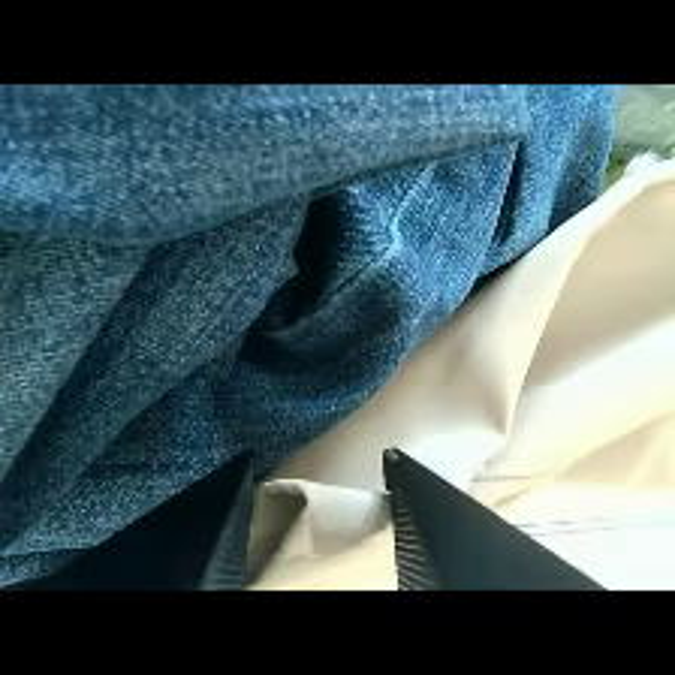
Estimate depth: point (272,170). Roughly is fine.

around 10 centimetres

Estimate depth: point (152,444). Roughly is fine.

around 16 centimetres

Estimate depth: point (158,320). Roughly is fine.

around 12 centimetres

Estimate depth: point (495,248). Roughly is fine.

around 19 centimetres

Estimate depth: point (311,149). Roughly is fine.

around 10 centimetres

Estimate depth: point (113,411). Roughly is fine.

around 13 centimetres

